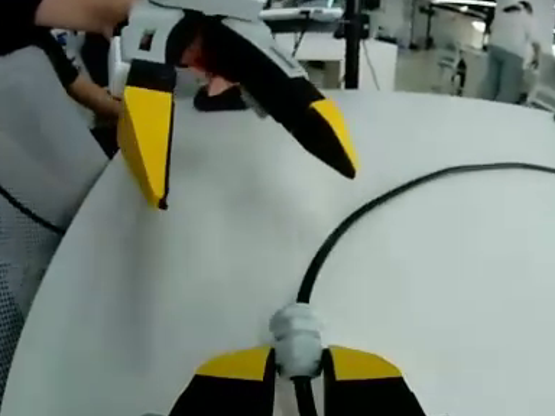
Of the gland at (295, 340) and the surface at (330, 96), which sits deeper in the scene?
Between the gland at (295, 340) and the surface at (330, 96), the more distant from the lens is the surface at (330, 96).
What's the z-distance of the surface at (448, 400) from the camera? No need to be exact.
The range from the camera to the surface at (448, 400) is 11 cm.
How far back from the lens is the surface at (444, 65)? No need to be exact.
The distance from the camera to the surface at (444, 65) is 362 cm.
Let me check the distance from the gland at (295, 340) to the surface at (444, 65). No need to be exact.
Between the gland at (295, 340) and the surface at (444, 65), the distance is 475 cm.
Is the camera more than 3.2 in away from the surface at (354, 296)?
Yes.
